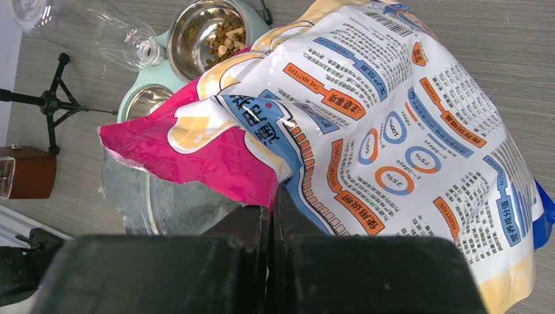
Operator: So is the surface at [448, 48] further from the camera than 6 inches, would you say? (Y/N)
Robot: Y
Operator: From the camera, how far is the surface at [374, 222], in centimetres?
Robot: about 16.2 centimetres
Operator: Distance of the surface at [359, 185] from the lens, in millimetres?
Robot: about 171 millimetres
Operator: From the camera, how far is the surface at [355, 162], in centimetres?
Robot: about 17.4 centimetres
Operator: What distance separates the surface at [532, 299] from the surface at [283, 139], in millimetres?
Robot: about 396 millimetres
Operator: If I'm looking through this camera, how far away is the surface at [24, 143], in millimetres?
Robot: about 595 millimetres
